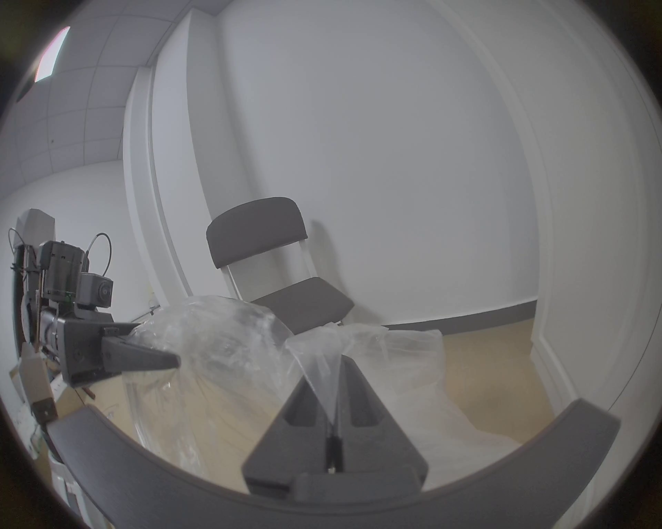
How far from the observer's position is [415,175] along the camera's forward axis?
0.561 metres

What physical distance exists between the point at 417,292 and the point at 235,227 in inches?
30.24

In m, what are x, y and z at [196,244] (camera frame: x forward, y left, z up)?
(0.759, 0.676, 0.106)

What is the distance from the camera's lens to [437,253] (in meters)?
0.616

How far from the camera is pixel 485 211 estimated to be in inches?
19.55

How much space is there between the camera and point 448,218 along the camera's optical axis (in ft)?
1.848

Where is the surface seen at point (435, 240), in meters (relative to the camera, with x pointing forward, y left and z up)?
(0.606, -0.390, 0.092)

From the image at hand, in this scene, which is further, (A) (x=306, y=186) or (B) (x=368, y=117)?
(A) (x=306, y=186)

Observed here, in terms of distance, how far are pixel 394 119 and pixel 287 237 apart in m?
0.605

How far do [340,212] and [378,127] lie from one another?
1.199 feet

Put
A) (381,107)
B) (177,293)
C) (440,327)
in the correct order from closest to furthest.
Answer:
(381,107)
(440,327)
(177,293)

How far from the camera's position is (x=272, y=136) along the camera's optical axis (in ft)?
2.336

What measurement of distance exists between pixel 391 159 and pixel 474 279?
0.558m

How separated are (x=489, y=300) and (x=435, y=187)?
1.656 ft

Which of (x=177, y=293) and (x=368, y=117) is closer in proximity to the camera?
(x=368, y=117)

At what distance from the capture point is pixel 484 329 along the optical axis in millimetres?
601

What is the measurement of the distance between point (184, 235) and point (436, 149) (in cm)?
121.8

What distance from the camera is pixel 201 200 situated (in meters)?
0.640

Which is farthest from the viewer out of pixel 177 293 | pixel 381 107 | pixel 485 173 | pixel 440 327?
pixel 177 293

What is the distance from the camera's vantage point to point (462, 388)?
429 mm

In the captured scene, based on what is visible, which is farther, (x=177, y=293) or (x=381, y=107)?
(x=177, y=293)

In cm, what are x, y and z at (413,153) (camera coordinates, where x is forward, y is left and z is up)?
(53.6, -29.1, 39.6)

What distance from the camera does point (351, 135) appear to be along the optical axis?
594 millimetres
